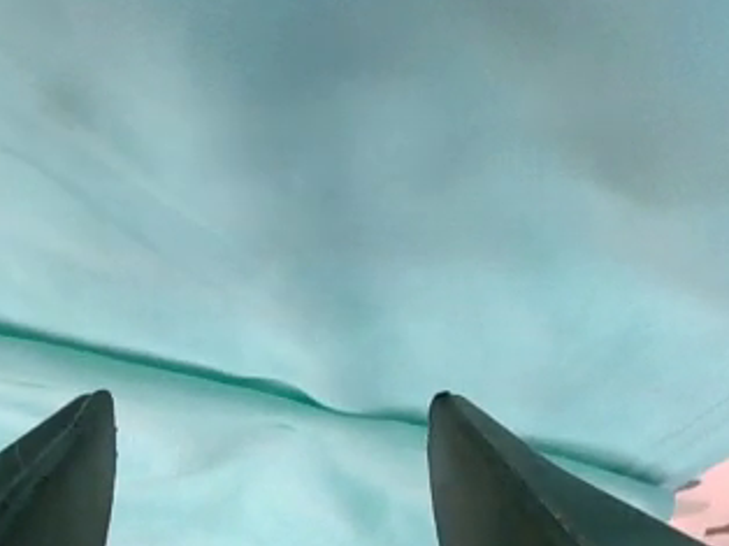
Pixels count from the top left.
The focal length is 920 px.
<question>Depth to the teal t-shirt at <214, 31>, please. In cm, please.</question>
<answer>Around 14.7 cm.</answer>
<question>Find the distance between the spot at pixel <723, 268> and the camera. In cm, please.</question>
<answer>Around 19.3 cm.</answer>
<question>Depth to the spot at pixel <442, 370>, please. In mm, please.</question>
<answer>Around 222 mm.</answer>
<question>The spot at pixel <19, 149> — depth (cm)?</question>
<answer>Around 16.6 cm.</answer>
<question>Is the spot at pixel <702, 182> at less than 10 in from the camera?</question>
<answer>Yes.</answer>
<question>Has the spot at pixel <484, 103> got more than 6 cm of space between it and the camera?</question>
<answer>Yes.</answer>
